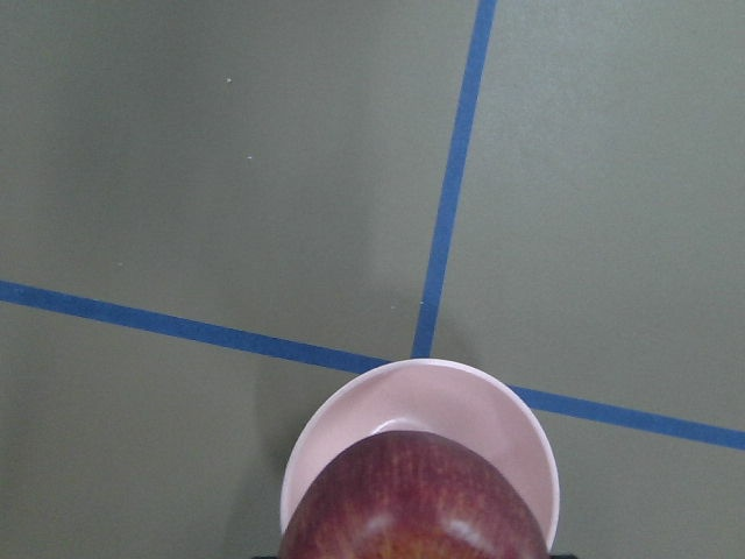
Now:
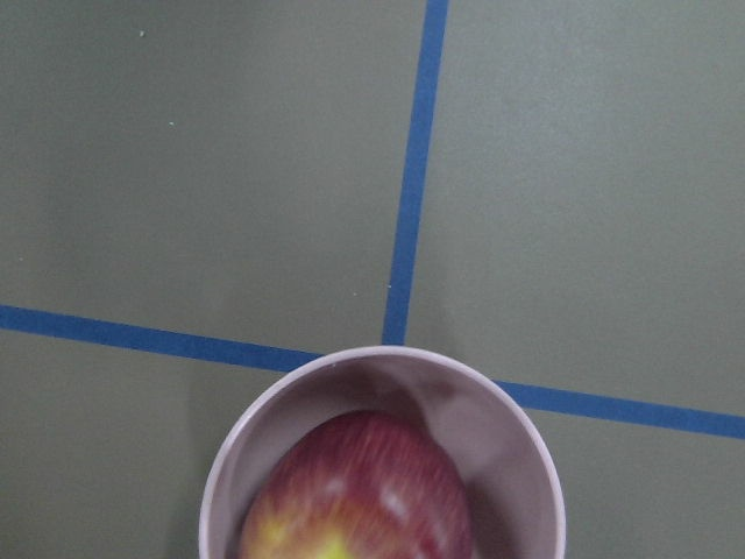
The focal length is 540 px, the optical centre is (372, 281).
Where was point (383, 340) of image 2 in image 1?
[414, 346]
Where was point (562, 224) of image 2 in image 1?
[566, 258]
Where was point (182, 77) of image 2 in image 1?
[258, 116]
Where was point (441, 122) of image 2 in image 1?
[472, 167]
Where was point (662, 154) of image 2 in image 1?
[652, 204]
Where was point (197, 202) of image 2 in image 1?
[266, 223]
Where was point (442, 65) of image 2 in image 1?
[476, 118]
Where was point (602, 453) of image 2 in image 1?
[584, 446]
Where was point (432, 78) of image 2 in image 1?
[466, 129]
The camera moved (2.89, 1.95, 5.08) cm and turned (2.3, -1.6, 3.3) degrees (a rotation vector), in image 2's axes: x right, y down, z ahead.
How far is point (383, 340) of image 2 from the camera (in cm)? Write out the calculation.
In image 1: (414, 346)
Lens distortion: small
Corrected for the turn = (414, 346) rotated by (-2.3, 1.6, -3.3) degrees = (434, 365)
Shift in x = 434 − 383 = 51 px
Pixels from centre = 434 − 372 = 62 px
Depth = (focal length × move right − pixels from centre × move ahead) ÷ shift = (540 × 2.89 − 62 × 5.08) ÷ 51 = (1560.6 − 314.96) ÷ 51 = 1245.64 ÷ 51 = 24.4 cm
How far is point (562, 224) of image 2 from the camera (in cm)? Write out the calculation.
In image 1: (566, 258)
Lens distortion: small
Corrected for the turn = (566, 258) rotated by (-2.3, 1.6, -3.3) degrees = (582, 268)
Shift in y = 268 − 224 = 44 px
Pixels from centre = 268 − 281 = -13 px
Depth = (focal length × move down − pixels from centre × move ahead) ÷ shift = (540 × 1.95 − (-13) × 5.08) ÷ 44 = (1053 − (-66.04)) ÷ 44 = 1119.04 ÷ 44 = 25.4 cm
